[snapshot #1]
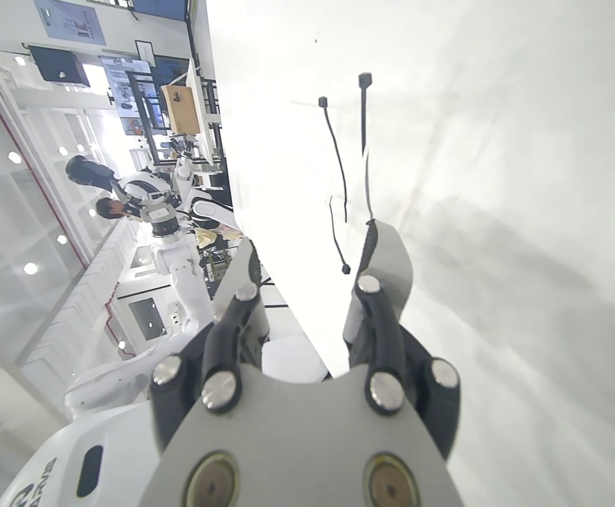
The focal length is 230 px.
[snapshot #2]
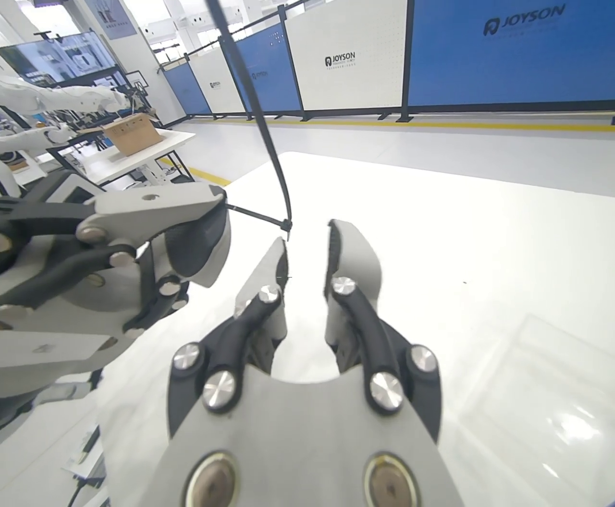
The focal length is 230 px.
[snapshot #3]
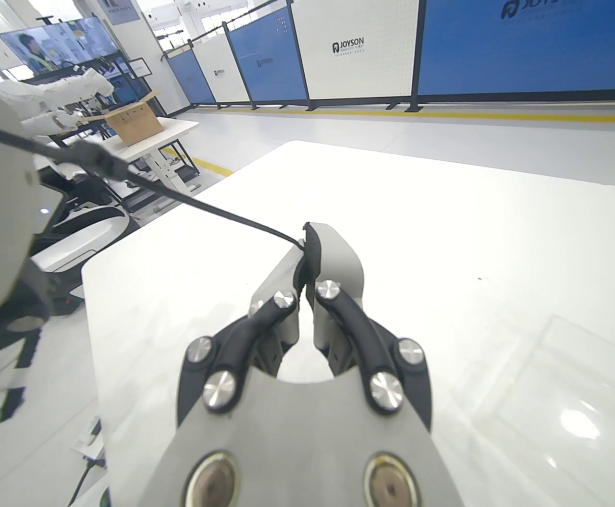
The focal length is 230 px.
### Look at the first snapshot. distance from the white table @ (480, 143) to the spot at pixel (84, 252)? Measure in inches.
264.9 inches

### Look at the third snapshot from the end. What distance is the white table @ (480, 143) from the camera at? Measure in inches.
3.9 inches

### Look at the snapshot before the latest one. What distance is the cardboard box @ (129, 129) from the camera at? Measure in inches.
49.1 inches

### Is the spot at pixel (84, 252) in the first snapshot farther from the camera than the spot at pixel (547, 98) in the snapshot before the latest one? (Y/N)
Y

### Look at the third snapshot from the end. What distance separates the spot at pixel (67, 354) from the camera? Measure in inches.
140.9 inches

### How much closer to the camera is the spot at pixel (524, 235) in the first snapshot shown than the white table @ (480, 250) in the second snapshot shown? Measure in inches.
7.1 inches

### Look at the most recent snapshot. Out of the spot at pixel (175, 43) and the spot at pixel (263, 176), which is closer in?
the spot at pixel (263, 176)

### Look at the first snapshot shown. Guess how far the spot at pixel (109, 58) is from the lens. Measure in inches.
141.4 inches

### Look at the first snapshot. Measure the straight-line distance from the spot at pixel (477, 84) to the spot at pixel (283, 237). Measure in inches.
11.4 inches

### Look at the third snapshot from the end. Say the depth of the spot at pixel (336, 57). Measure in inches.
6.5 inches

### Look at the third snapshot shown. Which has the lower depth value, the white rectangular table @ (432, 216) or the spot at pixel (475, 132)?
the white rectangular table @ (432, 216)

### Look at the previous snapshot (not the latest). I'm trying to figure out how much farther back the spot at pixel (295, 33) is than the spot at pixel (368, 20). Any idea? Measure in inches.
17.1 inches

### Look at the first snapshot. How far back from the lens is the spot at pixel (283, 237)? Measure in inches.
13.9 inches

